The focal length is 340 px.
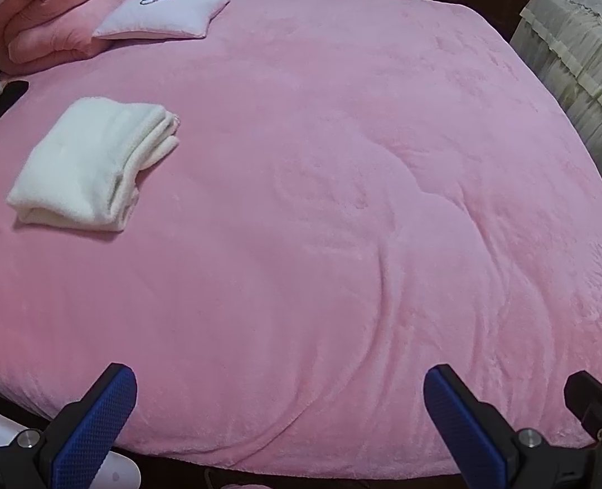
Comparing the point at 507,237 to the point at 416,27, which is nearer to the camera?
the point at 507,237

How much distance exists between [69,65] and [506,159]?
1636mm

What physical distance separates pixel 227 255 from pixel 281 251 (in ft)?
0.31

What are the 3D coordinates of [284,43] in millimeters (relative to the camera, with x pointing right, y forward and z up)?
(-51, 1071, 712)

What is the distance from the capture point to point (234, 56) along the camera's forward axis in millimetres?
1007

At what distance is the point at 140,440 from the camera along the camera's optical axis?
43.5cm

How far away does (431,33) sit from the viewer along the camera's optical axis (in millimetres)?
1249

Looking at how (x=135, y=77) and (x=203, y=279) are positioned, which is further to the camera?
(x=135, y=77)

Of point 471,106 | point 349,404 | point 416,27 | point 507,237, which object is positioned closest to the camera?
point 349,404

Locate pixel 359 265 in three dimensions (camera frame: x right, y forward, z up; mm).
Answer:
(101, 593, -36)

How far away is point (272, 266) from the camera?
0.58 meters

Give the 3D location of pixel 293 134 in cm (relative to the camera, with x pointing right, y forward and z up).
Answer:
(-1.6, 77.4, 25.6)

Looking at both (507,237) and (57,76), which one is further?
(57,76)

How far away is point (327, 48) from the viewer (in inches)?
41.72

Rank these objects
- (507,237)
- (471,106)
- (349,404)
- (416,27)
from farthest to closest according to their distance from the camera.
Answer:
1. (416,27)
2. (471,106)
3. (507,237)
4. (349,404)

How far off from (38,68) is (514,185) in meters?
1.87

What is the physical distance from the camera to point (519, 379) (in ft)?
1.58

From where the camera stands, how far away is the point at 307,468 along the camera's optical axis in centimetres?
43.4

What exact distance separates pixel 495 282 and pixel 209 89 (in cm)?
86.1

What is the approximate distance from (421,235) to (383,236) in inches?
3.09

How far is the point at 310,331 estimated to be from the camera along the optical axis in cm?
52.6

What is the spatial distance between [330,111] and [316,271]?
46.6 cm

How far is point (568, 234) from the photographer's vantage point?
66.3 cm
